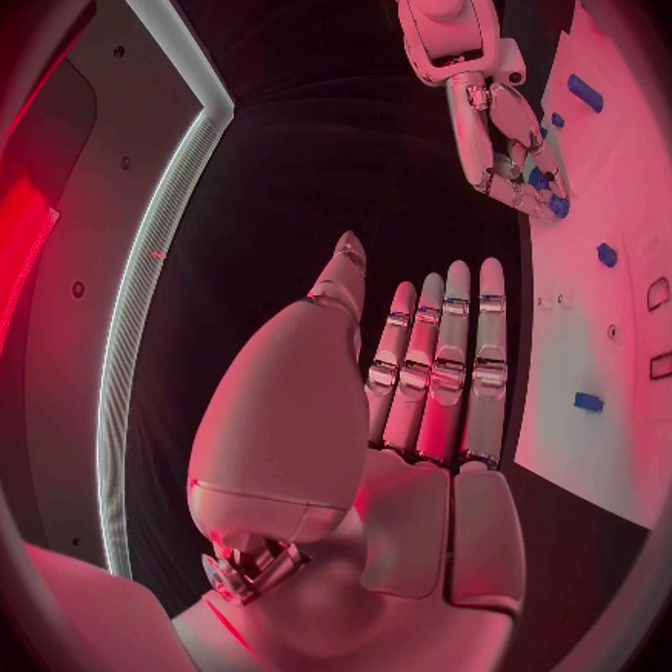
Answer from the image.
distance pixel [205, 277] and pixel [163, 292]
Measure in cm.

About 36.6 cm

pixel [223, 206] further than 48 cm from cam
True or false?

True

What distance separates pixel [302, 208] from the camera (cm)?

About 67.5 cm

